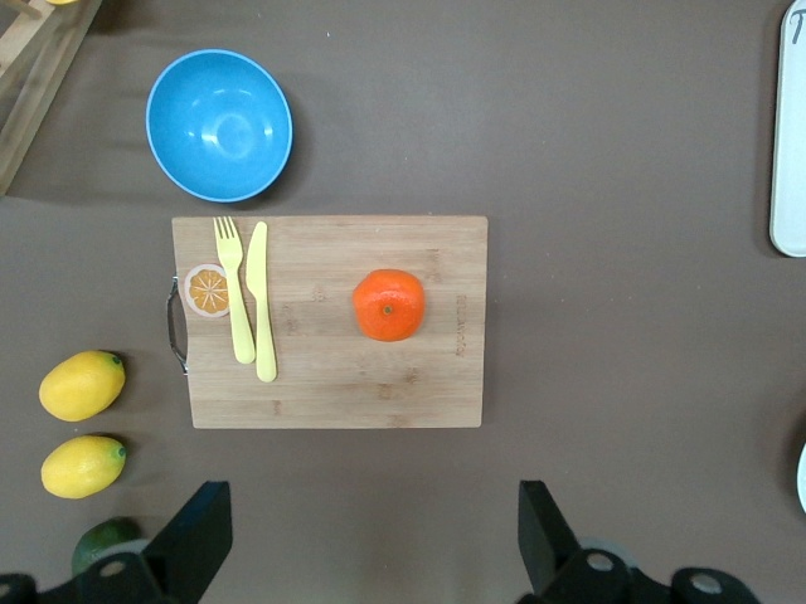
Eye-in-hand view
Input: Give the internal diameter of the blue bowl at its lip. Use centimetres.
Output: 12
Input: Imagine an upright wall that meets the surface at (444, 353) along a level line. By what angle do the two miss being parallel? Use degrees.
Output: 89
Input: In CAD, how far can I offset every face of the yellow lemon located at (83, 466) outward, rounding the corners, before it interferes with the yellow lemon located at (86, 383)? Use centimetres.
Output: 3
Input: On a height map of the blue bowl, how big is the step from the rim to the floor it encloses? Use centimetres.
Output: 4
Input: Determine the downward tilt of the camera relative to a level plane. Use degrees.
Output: 79
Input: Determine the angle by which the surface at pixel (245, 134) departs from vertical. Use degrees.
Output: 87
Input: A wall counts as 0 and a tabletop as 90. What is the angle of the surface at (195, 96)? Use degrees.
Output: 47
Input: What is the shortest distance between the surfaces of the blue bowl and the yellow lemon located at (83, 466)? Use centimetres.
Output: 29
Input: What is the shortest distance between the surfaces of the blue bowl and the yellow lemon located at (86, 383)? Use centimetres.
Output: 20
